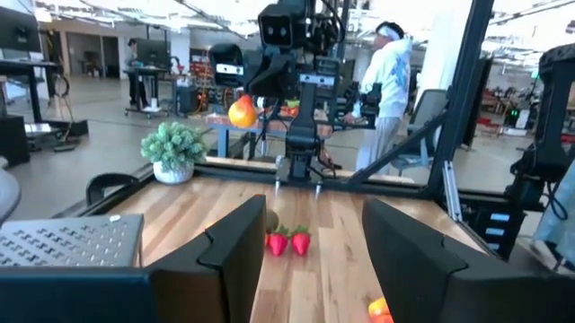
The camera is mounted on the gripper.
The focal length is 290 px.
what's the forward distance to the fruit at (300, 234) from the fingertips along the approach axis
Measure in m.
0.335m
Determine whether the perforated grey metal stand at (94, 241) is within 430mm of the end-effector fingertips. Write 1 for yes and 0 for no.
1
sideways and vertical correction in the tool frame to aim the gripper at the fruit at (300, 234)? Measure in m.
0.008m right, then 0.232m down
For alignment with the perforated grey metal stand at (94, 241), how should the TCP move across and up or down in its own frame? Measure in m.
0.178m left, then 0.093m down
